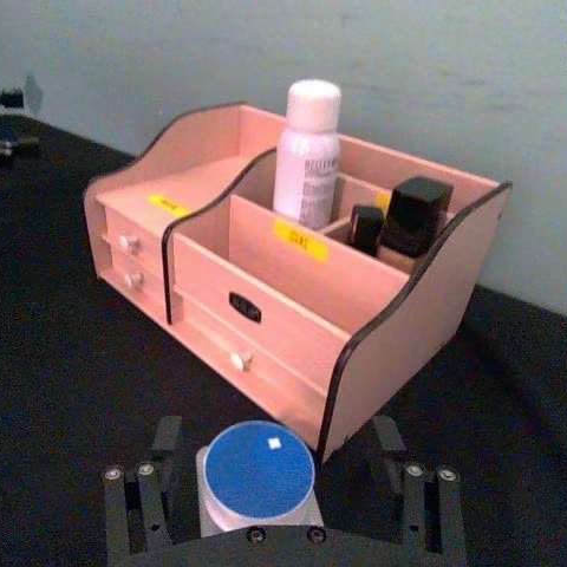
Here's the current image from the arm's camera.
<question>The cap at pixel (313, 105) less wide than 3.2 inches?
A. No
B. Yes</question>
<answer>B</answer>
<question>How long would the bottle be if I held it up to a ruler?
A. 5.5 inches
B. 3.8 inches</question>
<answer>B</answer>
<question>What does the bottle measure across?
A. 3.1 inches
B. 0.9 inches
C. 5.9 inches
D. 1.7 inches</question>
<answer>D</answer>
<question>Estimate, in the real 3D scene, the distance from the cap at pixel (313, 105) to the bottle at pixel (308, 144). (in inches)</question>
<answer>1.0 inches.</answer>
